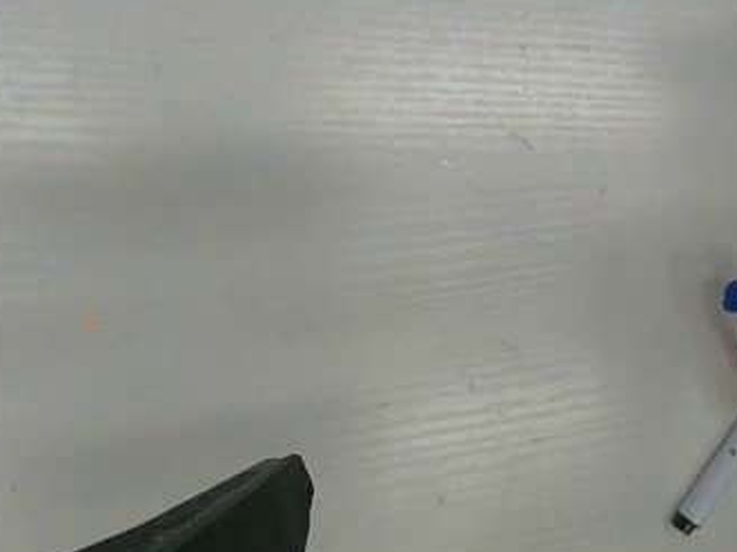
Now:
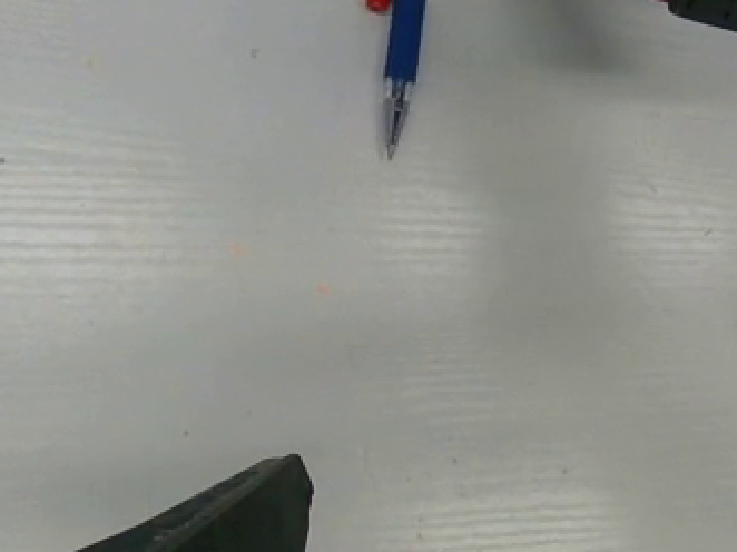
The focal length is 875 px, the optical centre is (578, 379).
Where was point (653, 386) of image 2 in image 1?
[545, 387]
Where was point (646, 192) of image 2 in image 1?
[521, 152]
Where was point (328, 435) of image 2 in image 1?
[131, 497]
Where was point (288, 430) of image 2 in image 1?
[76, 498]
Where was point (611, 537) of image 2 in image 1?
out of view
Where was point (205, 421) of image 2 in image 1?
out of view
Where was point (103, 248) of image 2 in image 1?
out of view
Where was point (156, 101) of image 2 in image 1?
out of view
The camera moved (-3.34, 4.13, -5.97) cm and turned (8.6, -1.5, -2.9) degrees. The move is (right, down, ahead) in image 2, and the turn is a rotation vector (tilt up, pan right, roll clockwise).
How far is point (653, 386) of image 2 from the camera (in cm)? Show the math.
In image 1: (545, 387)
Lens distortion: small
With the camera's turn undone = (545, 387) rotated by (-8.6, 1.5, 2.9) degrees = (564, 518)
Disparity in y = 518 - 386 = 132 px
Pixels from centre = 518 - 379 = 139 px
Depth = (focal length × move down - pixels from centre × move ahead) / disparity = (875 × 4.13 - 139 × (-5.97)) / 132 = (3613.75 - (-829.83)) / 132 = 4443.58 / 132 = 33.7 cm
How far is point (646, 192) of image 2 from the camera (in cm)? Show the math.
In image 1: (521, 152)
Lens distortion: small
With the camera's turn undone = (521, 152) rotated by (-8.6, 1.5, 2.9) degrees = (553, 286)
Disparity in y = 286 - 192 = 94 px
Pixels from centre = 286 - 379 = -93 px
Depth = (focal length × move down - pixels from centre × move ahead) / disparity = (875 × 4.13 - (-93) × (-5.97)) / 94 = (3613.75 - 555.21) / 94 = 3058.54 / 94 = 32.5 cm
